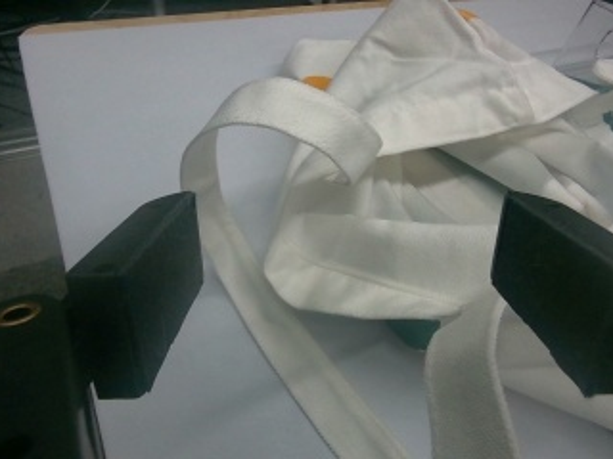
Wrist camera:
Question: Give me the range from the camera to the white handle strap at [280, 106]. In m, please.
Answer: 0.15

Question: Which of the spot at pixel [472, 287] and the spot at pixel [213, 203] is at the front, depth-wise?
Answer: spot at pixel [472, 287]

Question: Determine the distance from the white handle strap at [280, 106] to the spot at pixel [230, 437]. In m, please.
Answer: 0.14

Question: What depth does the camera see the spot at pixel [112, 293] at, in m?
Answer: 0.07

Question: which of the spot at pixel [230, 437] and the spot at pixel [418, 169] does the camera see from farther away
Answer: spot at pixel [418, 169]

Question: Quick one: depth of the spot at pixel [483, 18], in m?
Answer: 0.52

Question: What's the depth of the spot at pixel [430, 94] in this frame, in m?
Answer: 0.22

